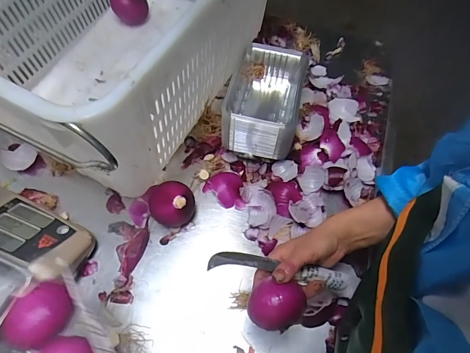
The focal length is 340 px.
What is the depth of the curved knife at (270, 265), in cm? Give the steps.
Edges: (209, 259), (348, 281)
Actual size parallel to the image plane ≈ 19.0 cm
Size in pixels = √((348 - 209)² + (281 - 259)²) = 141 px
Depth = focal length · actual size / size in pixels = 340 · 19.0 / 141 = 45.8 cm
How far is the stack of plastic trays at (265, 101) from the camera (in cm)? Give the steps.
Edges: (273, 46), (251, 156)
Actual size parallel to the image plane ≈ 21.2 cm
Size in pixels = √((273 - 251)² + (156 - 46)²) = 112 px
Depth = focal length · actual size / size in pixels = 340 · 21.2 / 112 = 64.4 cm
